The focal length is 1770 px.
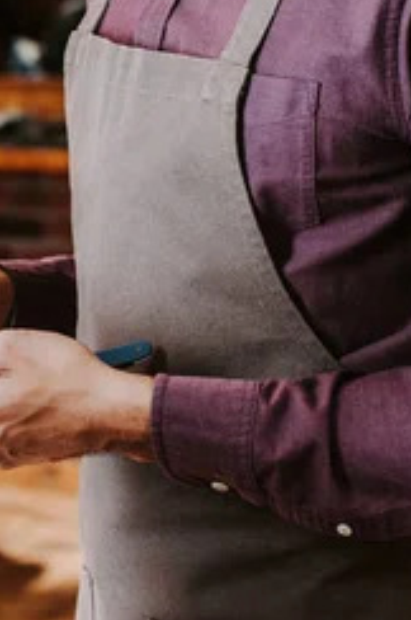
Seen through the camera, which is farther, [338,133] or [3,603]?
[3,603]

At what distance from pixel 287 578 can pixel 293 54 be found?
1.40ft

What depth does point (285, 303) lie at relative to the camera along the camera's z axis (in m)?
1.37

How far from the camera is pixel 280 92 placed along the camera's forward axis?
4.38 ft

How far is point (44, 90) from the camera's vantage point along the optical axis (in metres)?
4.56

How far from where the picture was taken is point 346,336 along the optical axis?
1.37 metres

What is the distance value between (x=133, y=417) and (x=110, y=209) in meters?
0.22

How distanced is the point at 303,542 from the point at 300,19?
423mm

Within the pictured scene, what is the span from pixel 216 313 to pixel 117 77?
22 centimetres

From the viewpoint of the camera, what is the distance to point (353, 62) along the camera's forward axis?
4.26 ft

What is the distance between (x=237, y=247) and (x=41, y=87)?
3261 mm

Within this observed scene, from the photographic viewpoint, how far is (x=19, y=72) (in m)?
4.70

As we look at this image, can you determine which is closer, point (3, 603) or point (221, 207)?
point (221, 207)

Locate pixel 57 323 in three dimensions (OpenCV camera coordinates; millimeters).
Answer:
(-145, 14, 1728)

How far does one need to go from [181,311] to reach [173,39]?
224 mm

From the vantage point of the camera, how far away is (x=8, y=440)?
1348 millimetres

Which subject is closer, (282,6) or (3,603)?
(282,6)

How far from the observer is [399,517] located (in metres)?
1.31

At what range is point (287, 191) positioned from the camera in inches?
53.1

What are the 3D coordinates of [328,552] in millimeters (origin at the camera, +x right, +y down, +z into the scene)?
(99, 196, 1444)

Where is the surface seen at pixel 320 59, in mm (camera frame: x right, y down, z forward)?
(85, -185, 1316)
